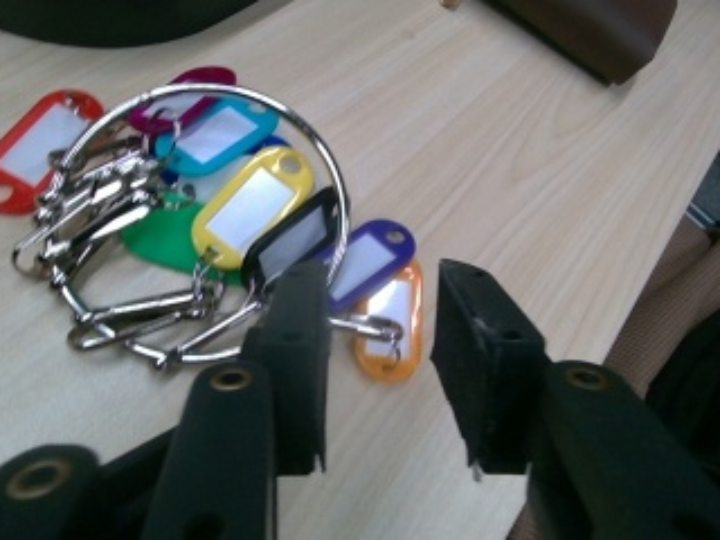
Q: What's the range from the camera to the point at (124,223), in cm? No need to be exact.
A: approximately 14 centimetres
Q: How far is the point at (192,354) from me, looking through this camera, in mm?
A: approximately 141 millimetres
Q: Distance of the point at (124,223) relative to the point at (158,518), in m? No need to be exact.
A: approximately 0.11 metres
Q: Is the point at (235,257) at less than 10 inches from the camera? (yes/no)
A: yes
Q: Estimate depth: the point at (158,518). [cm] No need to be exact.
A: approximately 5 centimetres
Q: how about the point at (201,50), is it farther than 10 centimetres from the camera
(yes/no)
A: yes
